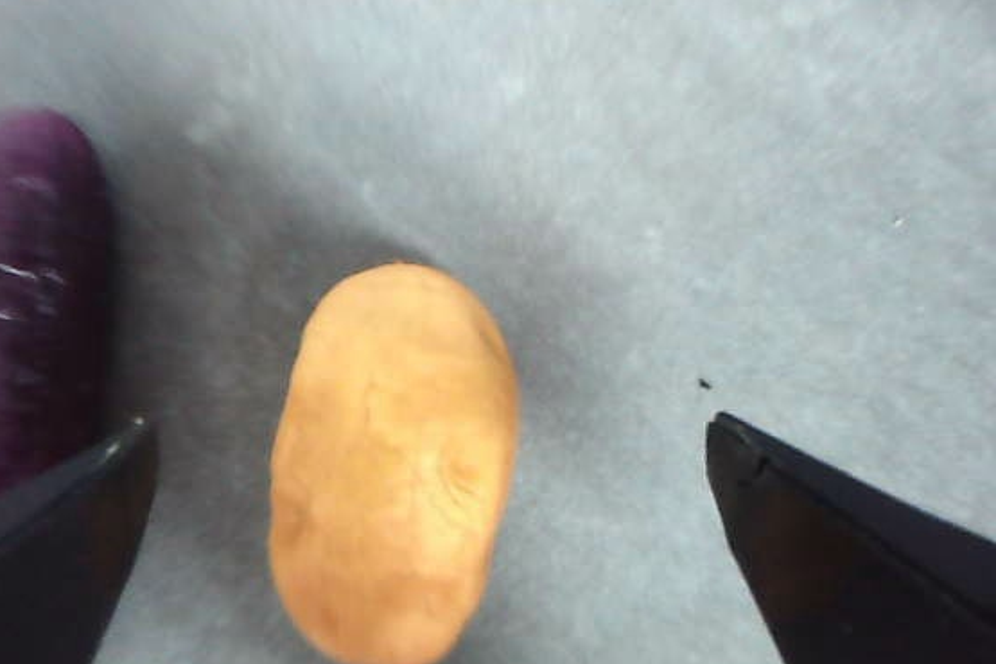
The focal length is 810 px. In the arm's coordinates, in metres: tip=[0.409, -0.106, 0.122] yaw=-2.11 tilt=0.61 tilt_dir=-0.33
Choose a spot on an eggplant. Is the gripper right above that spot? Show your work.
Eggplant: pixel (22, 307)
Where the gripper would land: (470, 454)
Error right in the image ≈ -0.122 m
Error up in the image ≈ 0.040 m
Image right, in the arm's axes = (cos(yaw), sin(yaw)) = (cos(-2.11), sin(-2.11)) = (-0.513, -0.858)
Image up, in the arm's axes = (-sin(yaw), cos(yaw)) = (0.858, -0.513)
Move = error right × image right + error up × image up = -0.122 × (-0.513, -0.858) + 0.040 × (0.858, -0.513) = (0.097, 0.084) m
Target = tip + move = (0.409, -0.106) + (0.097, 0.084) = (0.506, -0.022) m
Length of the move = √(0.097² + 0.084²) = 0.128 m
Lined up (within 0.02 m)? 0.128 ≥ 0.02, so no
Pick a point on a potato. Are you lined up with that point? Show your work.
Potato: pixel (393, 463)
Where the gripper would land: (470, 454)
Error right in the image ≈ -0.016 m
Error up in the image ≈ -0.003 m
Image right, in the arm's axes = (cos(yaw), sin(yaw)) = (cos(-2.11), sin(-2.11)) = (-0.513, -0.858)
Image up, in the arm's axes = (-sin(yaw), cos(yaw)) = (0.858, -0.513)
Move = error right × image right + error up × image up = -0.016 × (-0.513, -0.858) + (-0.003) × (0.858, -0.513) = (0.006, 0.015) m
Target = tip + move = (0.409, -0.106) + (0.006, 0.015) = (0.415, -0.091) m
Length of the move = √(0.006² + 0.015²) = 0.016 m
Lined up (within 0.02 m)? 0.016 < 0.02, so yes
